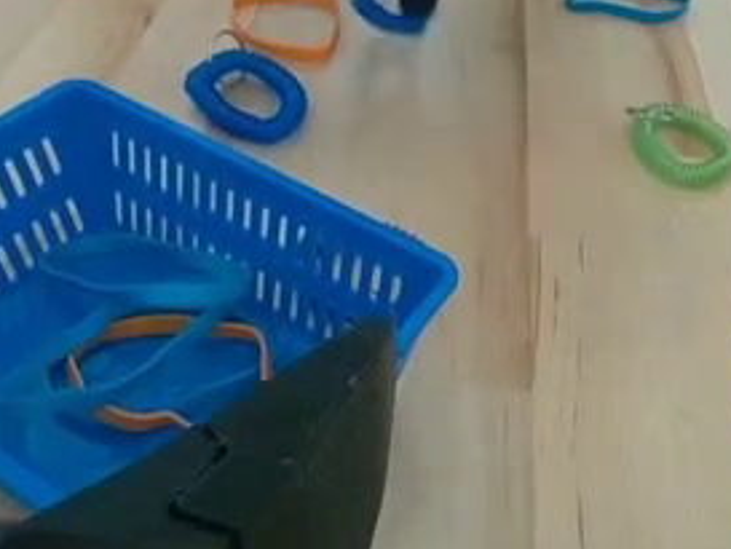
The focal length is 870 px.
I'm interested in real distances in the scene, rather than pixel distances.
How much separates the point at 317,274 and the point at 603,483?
0.364 ft

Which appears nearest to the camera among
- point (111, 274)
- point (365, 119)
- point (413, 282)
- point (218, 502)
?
point (218, 502)

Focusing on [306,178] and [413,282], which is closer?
[413,282]

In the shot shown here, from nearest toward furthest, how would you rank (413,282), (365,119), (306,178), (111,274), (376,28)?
1. (413,282)
2. (111,274)
3. (306,178)
4. (365,119)
5. (376,28)

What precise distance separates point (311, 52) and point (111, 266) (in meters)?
0.154

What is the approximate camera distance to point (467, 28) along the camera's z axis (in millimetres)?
446

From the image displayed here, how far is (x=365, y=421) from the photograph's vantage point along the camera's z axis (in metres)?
0.090

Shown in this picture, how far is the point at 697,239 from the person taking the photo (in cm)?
34.2

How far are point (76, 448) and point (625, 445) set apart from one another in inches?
6.54

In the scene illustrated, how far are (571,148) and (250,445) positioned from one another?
332mm

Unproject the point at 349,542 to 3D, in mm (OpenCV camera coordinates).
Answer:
(-1, 26, 88)

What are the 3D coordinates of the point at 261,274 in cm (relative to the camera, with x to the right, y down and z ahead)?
(-3.3, -0.1, 29.8)

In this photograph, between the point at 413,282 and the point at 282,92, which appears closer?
the point at 413,282

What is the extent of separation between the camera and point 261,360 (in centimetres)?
29.1

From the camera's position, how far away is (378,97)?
0.400m

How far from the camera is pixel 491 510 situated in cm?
26.1

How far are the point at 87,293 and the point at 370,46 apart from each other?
0.193 m

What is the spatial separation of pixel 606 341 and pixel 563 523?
0.074m

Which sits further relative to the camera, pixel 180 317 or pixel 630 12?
pixel 630 12

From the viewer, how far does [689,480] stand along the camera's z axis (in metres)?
0.268

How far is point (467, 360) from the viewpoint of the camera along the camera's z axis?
299mm

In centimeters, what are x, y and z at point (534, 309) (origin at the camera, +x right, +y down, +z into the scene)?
(6.2, 1.3, 31.6)

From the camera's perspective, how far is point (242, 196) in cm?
28.4
